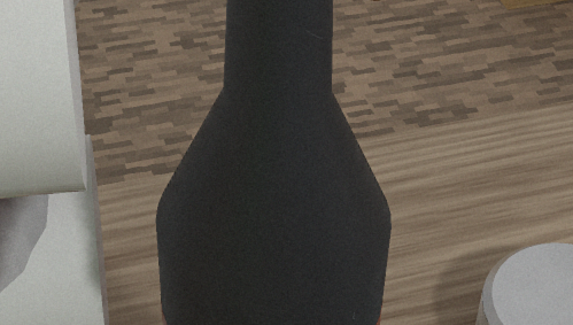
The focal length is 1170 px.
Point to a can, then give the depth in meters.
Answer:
(556, 312), 0.548 meters

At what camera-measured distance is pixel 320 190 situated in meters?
0.342

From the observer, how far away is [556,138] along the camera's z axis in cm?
69.6

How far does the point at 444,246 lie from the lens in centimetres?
62.8

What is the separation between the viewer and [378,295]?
1.246 feet

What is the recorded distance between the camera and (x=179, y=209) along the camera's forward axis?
358mm

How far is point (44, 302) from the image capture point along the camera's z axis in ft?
1.324

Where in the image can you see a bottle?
[273,194]

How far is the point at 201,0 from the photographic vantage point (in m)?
1.961

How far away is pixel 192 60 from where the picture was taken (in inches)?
72.40
